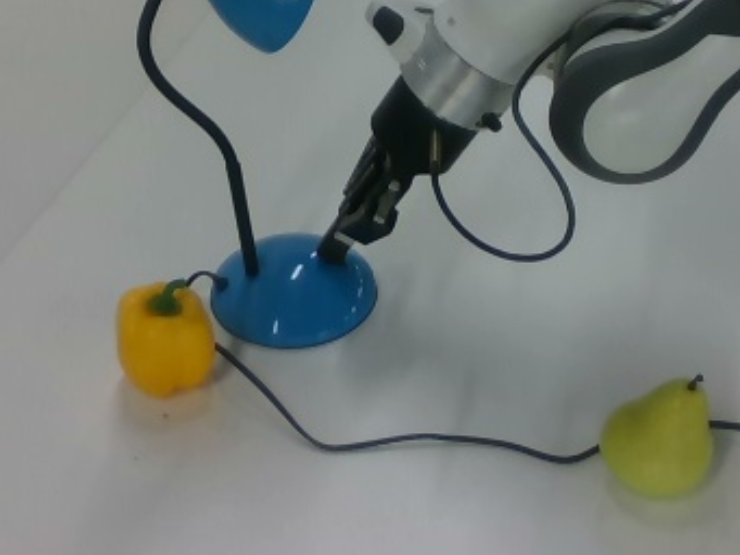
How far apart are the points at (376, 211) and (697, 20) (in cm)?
28.6
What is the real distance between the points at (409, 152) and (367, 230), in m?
0.070
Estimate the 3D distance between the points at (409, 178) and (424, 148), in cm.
3.0
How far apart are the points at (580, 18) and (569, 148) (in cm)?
10.5
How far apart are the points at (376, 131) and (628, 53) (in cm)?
22.3
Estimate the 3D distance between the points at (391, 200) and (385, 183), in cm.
1.5
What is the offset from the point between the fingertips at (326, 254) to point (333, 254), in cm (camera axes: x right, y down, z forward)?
0.5, -0.1, -1.6
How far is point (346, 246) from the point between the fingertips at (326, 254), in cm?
3.0
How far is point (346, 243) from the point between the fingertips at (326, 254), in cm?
3.2
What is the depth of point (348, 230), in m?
1.027
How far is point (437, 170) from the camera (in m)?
1.001
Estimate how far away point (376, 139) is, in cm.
99.9
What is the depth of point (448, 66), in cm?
94.3
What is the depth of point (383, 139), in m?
0.995
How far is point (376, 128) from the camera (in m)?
1.000
